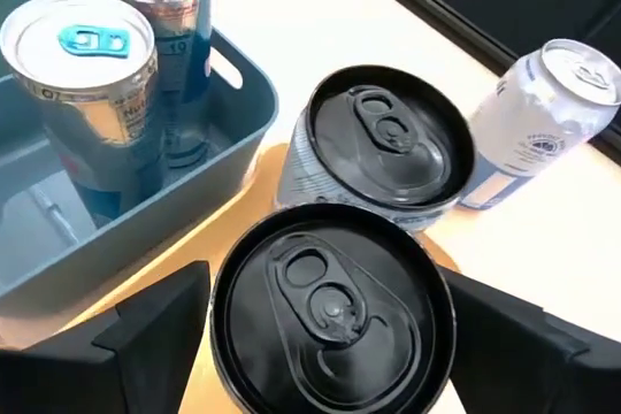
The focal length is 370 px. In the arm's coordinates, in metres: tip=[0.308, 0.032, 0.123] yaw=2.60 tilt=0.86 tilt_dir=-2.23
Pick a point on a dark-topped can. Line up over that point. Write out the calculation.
Dark-topped can: pixel (331, 305)
Spot straight below the gripper: (317, 272)
Error right in the picture: about -0.003 m
Error up in the picture: about -0.016 m
Picture right, in the arm's axes = (cos(yaw), sin(yaw)) = (cos(2.60), sin(2.60)) = (-0.857, 0.516)
Picture up, in the arm's axes = (-sin(yaw), cos(yaw)) = (-0.516, -0.857)
Move = error right * picture right + error up * picture up = -0.003 * (-0.857, 0.516) + (-0.016) * (-0.516, -0.857) = (0.011, 0.012) m
New position = tip + move = (0.308, 0.032) + (0.011, 0.012) = (0.319, 0.044) m
Length of the move = sqrt(0.011^2 + 0.012^2) = 0.016 m
Lined up already (within 0.02 m)? 0.016 < 0.02, so yes
